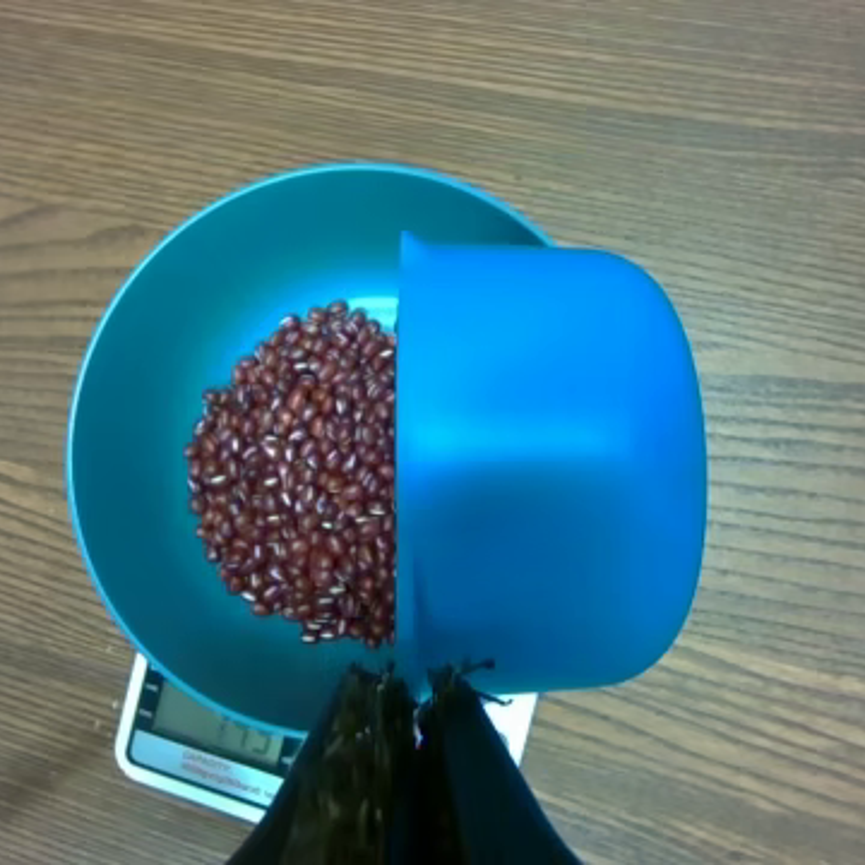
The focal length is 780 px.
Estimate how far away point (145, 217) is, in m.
0.354
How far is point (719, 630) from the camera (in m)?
0.302
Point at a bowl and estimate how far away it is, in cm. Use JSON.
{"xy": [145, 457], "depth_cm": 26.2}
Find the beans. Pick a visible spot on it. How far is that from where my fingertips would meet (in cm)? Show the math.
Where the fingertips would meet: pixel (424, 714), depth ≈ 9.5 cm
Beans: pixel (294, 469), depth ≈ 26.6 cm
Ahead = object depth - fingertip depth = 26.6 - 9.5 = 17.1 cm
Right of the fingertips ≈ -4.5 cm
Down from the fingertips ≈ -2.1 cm
Distance = √(ahead² + right² + down²) = √(17.1² + (-4.5)² + (-2.1)²) = 17.8 cm
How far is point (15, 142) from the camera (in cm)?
36.7
